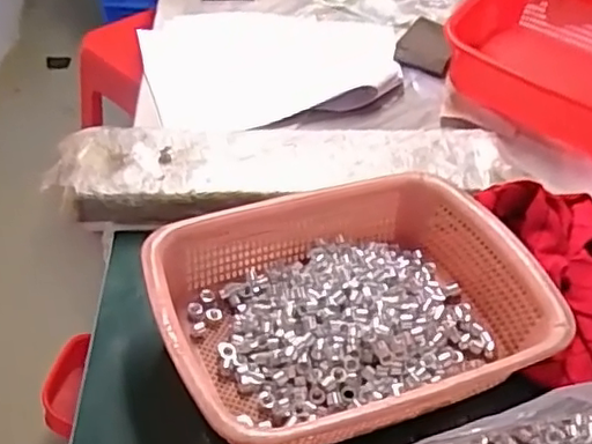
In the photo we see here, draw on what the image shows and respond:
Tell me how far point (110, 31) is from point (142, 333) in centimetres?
98.8

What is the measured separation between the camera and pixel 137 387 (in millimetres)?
523

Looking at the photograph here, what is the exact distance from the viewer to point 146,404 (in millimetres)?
515

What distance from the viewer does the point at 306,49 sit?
1034 millimetres

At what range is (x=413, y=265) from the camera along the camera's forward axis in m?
0.628

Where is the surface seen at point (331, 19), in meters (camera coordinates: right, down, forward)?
(0.046, -0.280, 1.003)

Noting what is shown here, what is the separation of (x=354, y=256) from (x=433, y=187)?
0.093m

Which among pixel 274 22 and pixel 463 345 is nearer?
pixel 463 345

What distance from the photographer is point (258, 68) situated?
3.523 ft

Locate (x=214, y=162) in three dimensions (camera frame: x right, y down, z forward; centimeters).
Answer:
(-8.1, -5.8, 68.3)

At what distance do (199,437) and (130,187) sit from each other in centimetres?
25.0

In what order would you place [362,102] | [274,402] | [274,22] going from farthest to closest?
1. [274,22]
2. [362,102]
3. [274,402]

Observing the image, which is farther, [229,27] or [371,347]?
[229,27]

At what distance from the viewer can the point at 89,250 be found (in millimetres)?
1736

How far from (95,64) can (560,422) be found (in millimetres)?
1158

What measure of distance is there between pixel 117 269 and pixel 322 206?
199mm

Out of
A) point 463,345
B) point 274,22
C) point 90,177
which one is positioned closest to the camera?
point 463,345

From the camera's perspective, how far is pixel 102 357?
0.537 metres

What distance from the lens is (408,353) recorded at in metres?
0.540

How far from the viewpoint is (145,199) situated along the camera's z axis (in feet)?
2.103

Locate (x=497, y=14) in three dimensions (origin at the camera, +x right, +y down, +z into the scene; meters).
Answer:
(0.257, -0.264, 0.950)

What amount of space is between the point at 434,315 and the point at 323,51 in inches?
22.09
